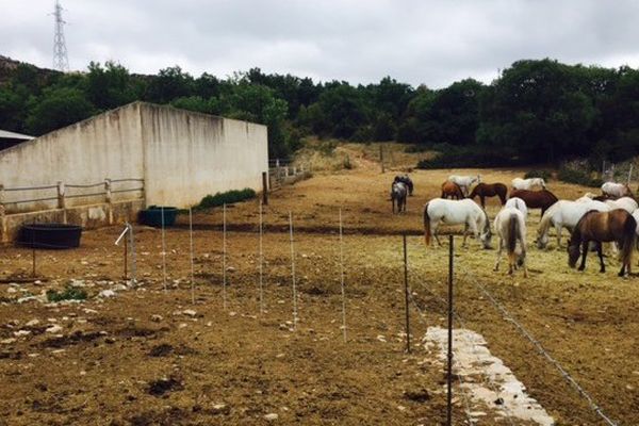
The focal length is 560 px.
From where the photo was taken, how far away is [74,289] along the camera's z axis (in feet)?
29.6

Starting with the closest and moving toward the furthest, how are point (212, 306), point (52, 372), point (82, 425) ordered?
point (82, 425), point (52, 372), point (212, 306)

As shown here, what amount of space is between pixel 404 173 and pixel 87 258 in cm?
3637

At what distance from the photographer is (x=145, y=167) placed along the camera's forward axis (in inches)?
774

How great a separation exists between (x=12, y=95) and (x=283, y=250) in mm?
50679

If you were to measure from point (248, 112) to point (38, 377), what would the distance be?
3955cm

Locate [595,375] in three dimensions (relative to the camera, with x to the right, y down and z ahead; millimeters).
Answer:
(2955, 1736, 5996)

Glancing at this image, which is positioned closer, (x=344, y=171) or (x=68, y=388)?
(x=68, y=388)

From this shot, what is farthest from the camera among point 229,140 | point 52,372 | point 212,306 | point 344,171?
point 344,171

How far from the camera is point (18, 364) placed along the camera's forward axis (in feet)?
19.2

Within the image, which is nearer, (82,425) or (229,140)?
(82,425)

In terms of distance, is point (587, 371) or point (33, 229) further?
point (33, 229)

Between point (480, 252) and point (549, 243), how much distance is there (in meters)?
2.83

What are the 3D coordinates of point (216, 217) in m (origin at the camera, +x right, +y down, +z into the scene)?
(-3.77, 0.18, 20.59)

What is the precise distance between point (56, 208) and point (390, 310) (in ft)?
37.2

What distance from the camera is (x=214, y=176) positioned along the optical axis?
2564 cm

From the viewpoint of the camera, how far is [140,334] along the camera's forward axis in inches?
274

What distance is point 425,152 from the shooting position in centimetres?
5684

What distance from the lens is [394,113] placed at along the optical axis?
7469 centimetres

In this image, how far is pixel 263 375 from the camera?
5770 millimetres

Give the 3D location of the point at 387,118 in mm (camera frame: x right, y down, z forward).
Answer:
(7830, -10912, 64938)

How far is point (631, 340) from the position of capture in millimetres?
7281

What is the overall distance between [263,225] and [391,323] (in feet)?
37.1
